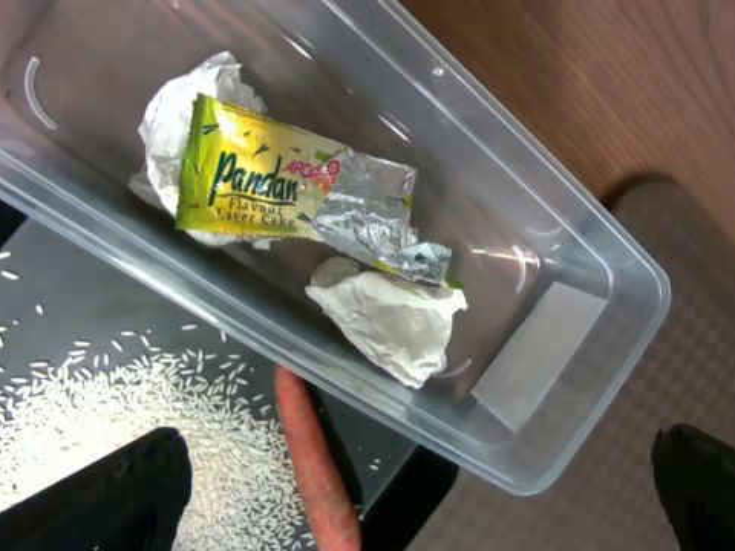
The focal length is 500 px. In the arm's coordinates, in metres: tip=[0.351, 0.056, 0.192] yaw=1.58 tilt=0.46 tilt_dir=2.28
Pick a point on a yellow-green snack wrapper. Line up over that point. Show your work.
Yellow-green snack wrapper: at (259, 170)
Going straight down, the gripper lands at: (290, 281)
Offset right in the picture ≈ -0.016 m
Offset up in the picture ≈ 0.058 m
Picture right, in the arm's axes = (cos(yaw), sin(yaw)) = (cos(1.58), sin(1.58)) = (-0.009, 1.000)
Picture up, in the arm's axes = (-sin(yaw), cos(yaw)) = (-1.000, -0.009)
Move = offset right · picture right + offset up · picture up = -0.016 · (-0.009, 1.000) + 0.058 · (-1.000, -0.009) = (-0.058, -0.017) m
Goal = tip + move = (0.351, 0.056) + (-0.058, -0.017) = (0.293, 0.039) m
Distance to move = √((-0.058)² + (-0.017)²) = 0.060 m
Lined up to begin with (within 0.02 m)? 0.060 ≥ 0.02, so no
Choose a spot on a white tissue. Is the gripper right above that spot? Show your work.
White tissue: at (389, 312)
Going straight down, the gripper lands at: (290, 281)
Offset right in the picture ≈ 0.046 m
Offset up in the picture ≈ -0.013 m
Picture right, in the arm's axes = (cos(yaw), sin(yaw)) = (cos(1.58), sin(1.58)) = (-0.009, 1.000)
Picture up, in the arm's axes = (-sin(yaw), cos(yaw)) = (-1.000, -0.009)
Move = offset right · picture right + offset up · picture up = 0.046 · (-0.009, 1.000) + (-0.013) · (-1.000, -0.009) = (0.013, 0.046) m
Goal = tip + move = (0.351, 0.056) + (0.013, 0.046) = (0.364, 0.102) m
Distance to move = √(0.013² + 0.046²) = 0.048 m
Lined up (within 0.02 m)? 0.048 ≥ 0.02, so no
